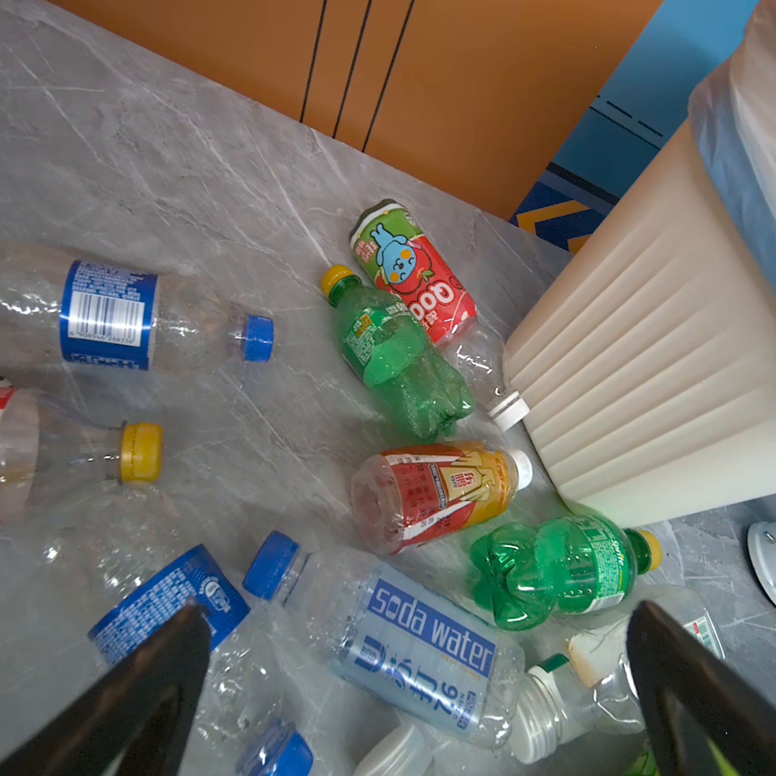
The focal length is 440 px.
Which direction of camera yaw, left or right, would bring the yellow cap @ column 145, row 434 closer to the middle of the image?
left
If you packed items into a bag while scanning the picture left to right, would the white cap @ column 394, row 750 go in after the yellow cap @ column 145, row 434?
yes
If a level laser beam moves downward across the image from its top, which of the yellow cap @ column 145, row 434 or the white cap @ column 394, row 750 does it cross first?
the yellow cap
If the camera were centred on the green label @ column 597, row 529 and should pan to centre the white cap @ column 394, row 750, which pan direction would be an error, left or right?
right
Which side edge, left or right, would the green label @ column 597, row 529 leave the frame through if it took the longest horizontal path out?
left
